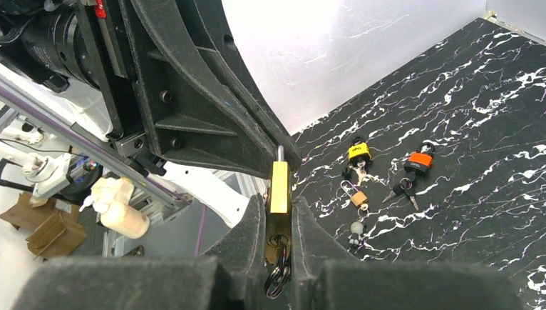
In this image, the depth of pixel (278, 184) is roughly 132 mm.
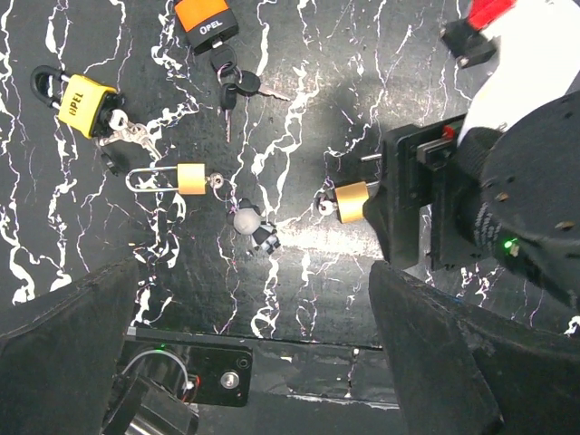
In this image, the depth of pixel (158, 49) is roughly 356 mm.
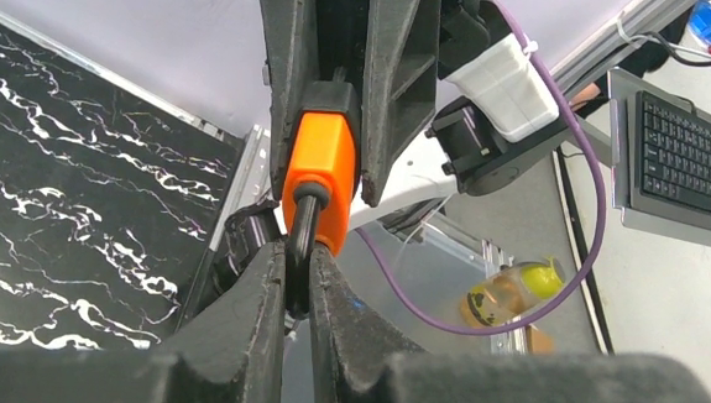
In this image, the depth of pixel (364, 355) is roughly 74 mm.
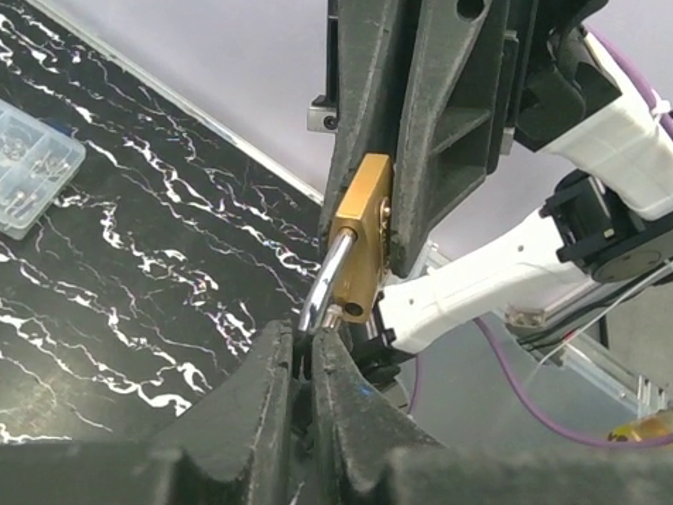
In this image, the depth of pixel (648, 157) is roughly 419 mm.
